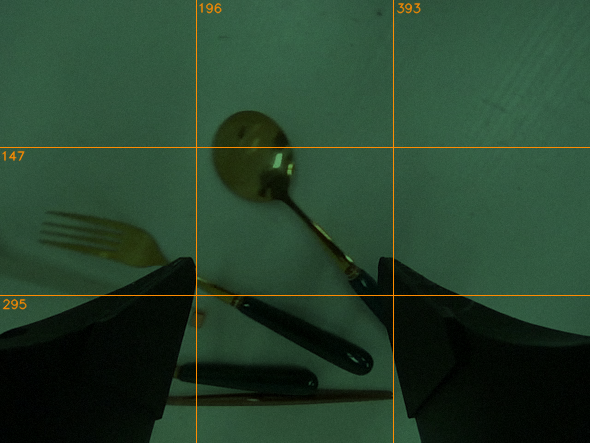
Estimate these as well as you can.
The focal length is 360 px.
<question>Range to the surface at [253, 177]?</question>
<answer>about 185 millimetres</answer>
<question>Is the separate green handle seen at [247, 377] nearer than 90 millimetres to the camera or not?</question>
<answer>no</answer>
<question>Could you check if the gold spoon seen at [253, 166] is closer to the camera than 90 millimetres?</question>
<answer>no</answer>
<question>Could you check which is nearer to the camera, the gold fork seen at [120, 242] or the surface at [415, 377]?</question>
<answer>the surface at [415, 377]</answer>
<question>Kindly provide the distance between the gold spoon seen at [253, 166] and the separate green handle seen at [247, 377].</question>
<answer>about 123 millimetres</answer>
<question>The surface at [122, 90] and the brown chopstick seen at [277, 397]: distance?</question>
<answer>about 193 millimetres</answer>
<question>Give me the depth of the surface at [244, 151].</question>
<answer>about 181 millimetres</answer>
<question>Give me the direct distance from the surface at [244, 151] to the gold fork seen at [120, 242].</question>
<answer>about 87 millimetres</answer>
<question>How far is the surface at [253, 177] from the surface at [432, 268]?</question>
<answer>about 107 millimetres</answer>
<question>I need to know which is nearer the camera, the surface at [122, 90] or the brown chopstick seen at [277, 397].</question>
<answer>the surface at [122, 90]</answer>
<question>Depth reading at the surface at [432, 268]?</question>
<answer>about 193 millimetres</answer>
